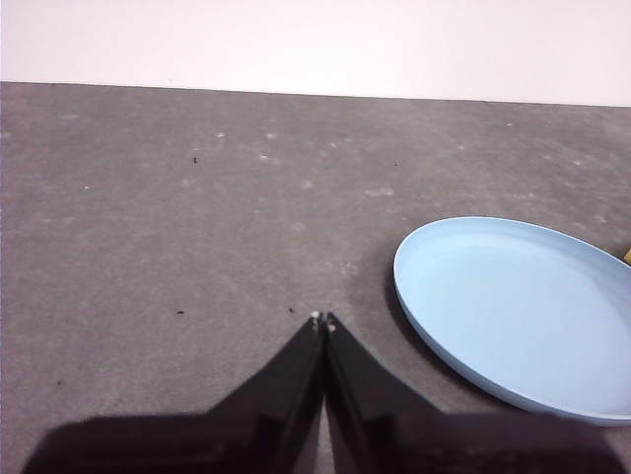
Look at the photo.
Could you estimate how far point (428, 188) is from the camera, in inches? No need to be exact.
About 20 in from the camera.
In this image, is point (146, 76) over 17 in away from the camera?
Yep
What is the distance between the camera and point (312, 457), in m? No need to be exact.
It's about 0.11 m away.
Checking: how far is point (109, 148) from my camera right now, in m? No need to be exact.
0.50 m.
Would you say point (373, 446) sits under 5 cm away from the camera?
Nope
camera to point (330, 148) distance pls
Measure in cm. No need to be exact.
57 cm from the camera.
